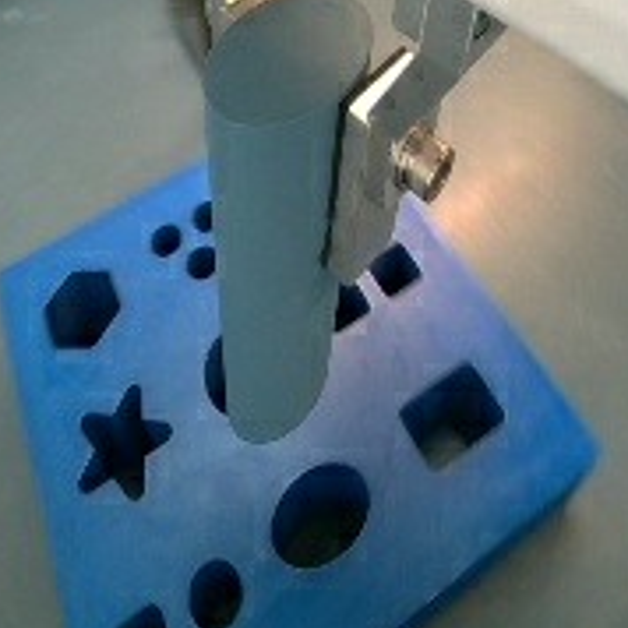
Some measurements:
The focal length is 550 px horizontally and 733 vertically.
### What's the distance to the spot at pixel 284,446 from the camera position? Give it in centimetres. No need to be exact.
26 centimetres

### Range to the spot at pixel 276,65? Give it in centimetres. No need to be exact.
11 centimetres

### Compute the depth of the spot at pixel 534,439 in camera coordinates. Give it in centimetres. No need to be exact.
26 centimetres

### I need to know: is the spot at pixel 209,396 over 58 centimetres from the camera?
no

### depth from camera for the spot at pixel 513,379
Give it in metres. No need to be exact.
0.27 metres

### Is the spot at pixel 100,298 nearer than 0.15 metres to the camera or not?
no

